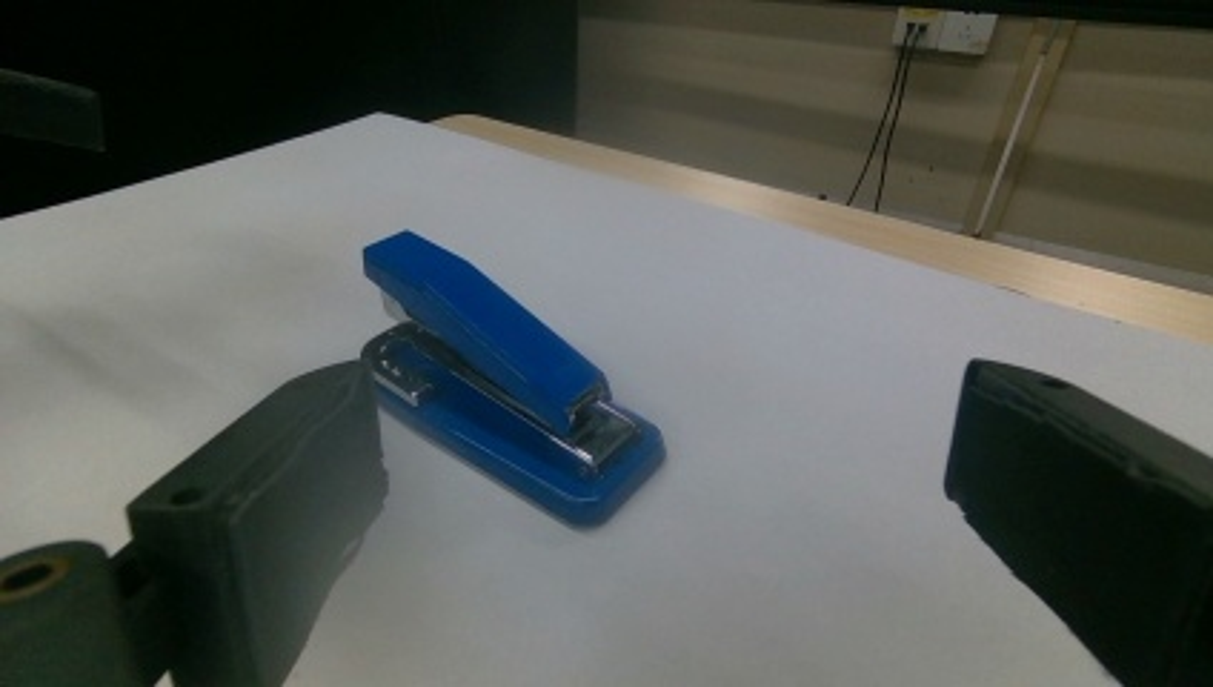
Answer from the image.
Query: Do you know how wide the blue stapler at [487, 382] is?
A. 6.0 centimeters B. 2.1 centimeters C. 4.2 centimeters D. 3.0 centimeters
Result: A. 6.0 centimeters
